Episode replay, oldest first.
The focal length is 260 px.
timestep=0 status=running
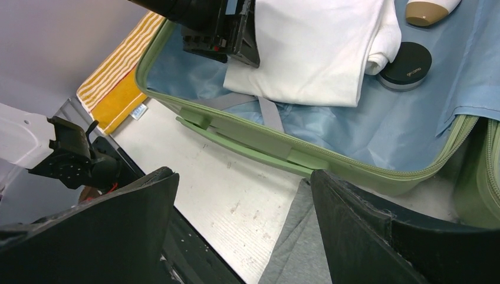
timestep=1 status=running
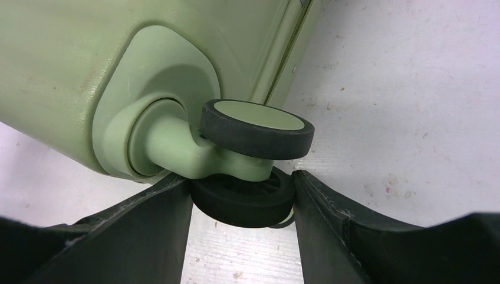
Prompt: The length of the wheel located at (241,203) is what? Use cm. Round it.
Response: Around 4 centimeters long.

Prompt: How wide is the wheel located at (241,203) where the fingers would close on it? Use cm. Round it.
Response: About 2 centimeters across.

